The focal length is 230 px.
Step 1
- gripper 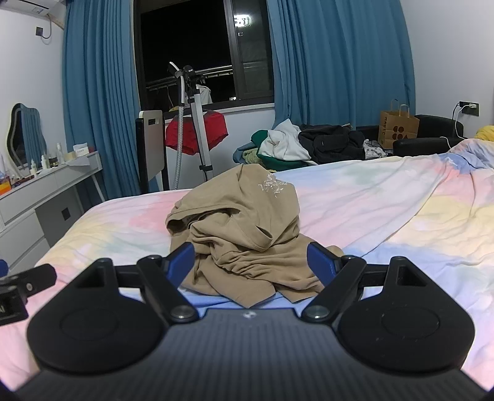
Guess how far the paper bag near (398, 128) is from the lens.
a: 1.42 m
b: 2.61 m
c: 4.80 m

a

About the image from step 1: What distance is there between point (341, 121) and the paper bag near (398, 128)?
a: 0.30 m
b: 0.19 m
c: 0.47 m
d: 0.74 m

c

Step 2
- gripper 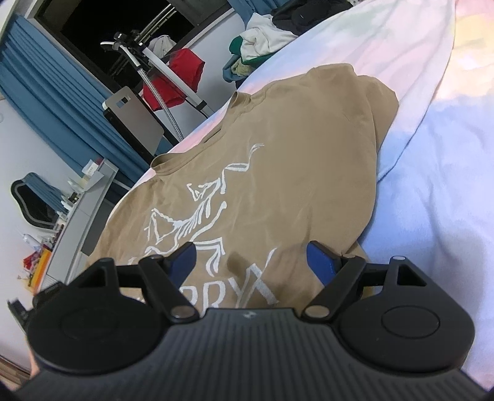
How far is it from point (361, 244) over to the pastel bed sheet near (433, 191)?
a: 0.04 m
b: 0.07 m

b

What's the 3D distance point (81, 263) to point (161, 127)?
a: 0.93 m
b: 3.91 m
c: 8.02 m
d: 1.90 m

a

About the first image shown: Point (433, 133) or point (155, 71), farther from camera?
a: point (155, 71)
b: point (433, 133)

a

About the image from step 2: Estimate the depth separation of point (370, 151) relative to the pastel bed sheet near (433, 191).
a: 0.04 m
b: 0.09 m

a

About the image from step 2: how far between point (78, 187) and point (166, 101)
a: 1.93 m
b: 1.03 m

b

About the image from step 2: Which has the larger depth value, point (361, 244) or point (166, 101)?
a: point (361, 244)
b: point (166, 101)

b

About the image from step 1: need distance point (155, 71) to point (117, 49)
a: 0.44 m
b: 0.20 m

a

